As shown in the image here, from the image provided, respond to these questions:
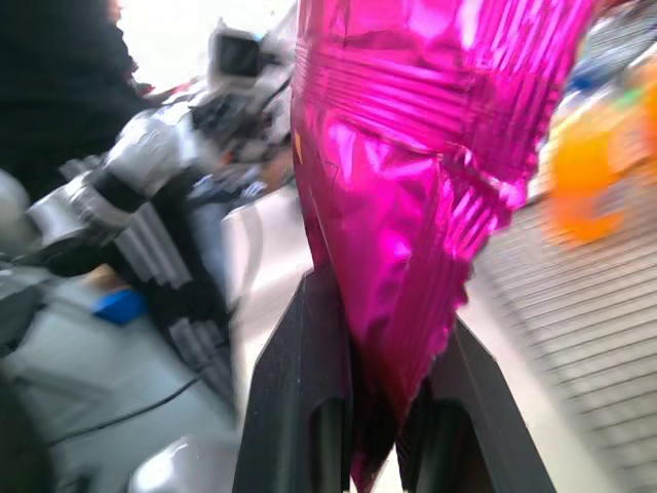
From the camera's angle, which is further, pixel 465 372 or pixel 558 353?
pixel 558 353

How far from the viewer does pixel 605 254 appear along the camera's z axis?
0.355 metres

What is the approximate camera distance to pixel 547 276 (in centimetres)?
36.3

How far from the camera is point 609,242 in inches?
14.22

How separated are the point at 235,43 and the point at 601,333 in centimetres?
35.8

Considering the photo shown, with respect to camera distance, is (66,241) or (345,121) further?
(66,241)

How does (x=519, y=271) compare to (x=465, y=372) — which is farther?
(x=519, y=271)

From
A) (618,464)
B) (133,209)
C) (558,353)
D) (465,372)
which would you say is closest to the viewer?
(465,372)

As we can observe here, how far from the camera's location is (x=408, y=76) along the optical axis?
0.061m

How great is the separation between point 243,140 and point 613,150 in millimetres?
306

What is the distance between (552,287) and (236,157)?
0.994ft

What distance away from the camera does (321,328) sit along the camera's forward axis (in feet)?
0.215

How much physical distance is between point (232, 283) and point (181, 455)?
0.675 ft

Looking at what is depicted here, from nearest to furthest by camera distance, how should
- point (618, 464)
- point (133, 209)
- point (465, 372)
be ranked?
point (465, 372) → point (618, 464) → point (133, 209)

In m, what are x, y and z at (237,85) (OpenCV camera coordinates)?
(-0.071, -0.130, 0.332)

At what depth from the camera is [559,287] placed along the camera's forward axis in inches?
13.78

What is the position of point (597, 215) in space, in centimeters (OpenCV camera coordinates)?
(24.7, -2.6, 36.3)

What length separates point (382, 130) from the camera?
6.6 cm

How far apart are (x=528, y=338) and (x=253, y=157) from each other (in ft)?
0.919

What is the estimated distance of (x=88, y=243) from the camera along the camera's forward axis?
40.0 cm

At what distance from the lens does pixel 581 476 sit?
0.243 metres

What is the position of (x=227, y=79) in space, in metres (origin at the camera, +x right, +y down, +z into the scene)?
(-0.078, -0.133, 0.327)

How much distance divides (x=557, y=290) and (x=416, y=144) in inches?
13.67
